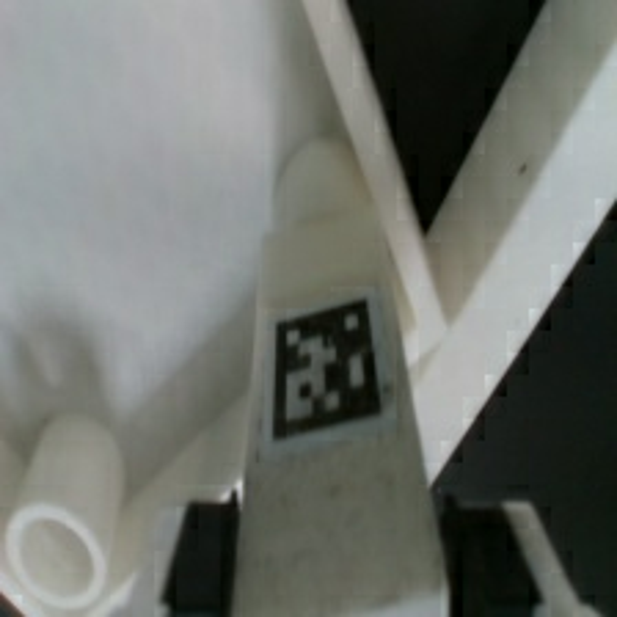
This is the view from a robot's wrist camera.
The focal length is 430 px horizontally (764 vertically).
The picture puts point (x=39, y=128) at a depth of 140 millimeters.
In camera coordinates, point (x=436, y=420) has a depth of 153 millimeters.
The distance separating point (x=158, y=243) and point (x=557, y=59) is roughly 131 millimeters.
distance from point (x=599, y=521) to point (x=53, y=285) is roughly 244 millimeters
